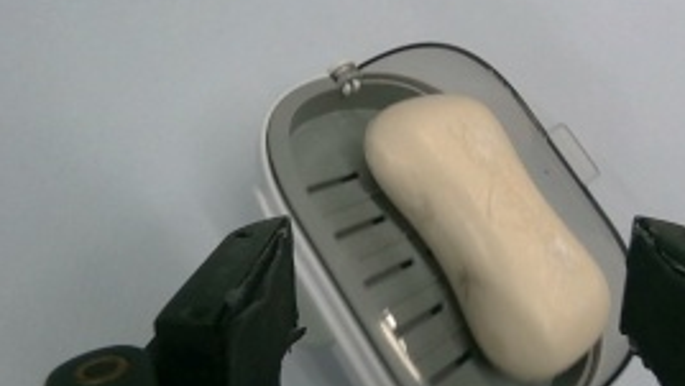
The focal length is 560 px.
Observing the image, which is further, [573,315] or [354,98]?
[354,98]

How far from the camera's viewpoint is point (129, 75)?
0.23m

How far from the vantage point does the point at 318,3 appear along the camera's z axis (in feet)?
0.80

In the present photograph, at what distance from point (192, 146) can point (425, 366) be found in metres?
0.13

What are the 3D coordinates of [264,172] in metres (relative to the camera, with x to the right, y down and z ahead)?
(-0.022, -0.006, 0.164)

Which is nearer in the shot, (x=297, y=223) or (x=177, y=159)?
(x=297, y=223)

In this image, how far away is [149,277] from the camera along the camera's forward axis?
8.11 inches

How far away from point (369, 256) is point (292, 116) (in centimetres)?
5.0

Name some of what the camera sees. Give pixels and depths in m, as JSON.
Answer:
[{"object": "oval soap dish", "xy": [290, 159], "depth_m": 0.166}]

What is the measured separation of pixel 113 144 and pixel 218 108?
0.133 feet

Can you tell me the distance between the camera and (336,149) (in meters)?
0.18

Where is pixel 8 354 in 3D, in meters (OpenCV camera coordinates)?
(-0.111, 0.054, 0.198)

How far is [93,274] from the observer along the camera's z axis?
0.678ft

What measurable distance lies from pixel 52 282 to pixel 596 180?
0.21m

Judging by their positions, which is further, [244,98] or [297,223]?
[244,98]

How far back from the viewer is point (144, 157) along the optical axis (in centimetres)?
22.1

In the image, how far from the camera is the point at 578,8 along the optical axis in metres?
0.24

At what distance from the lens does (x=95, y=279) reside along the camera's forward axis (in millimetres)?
206
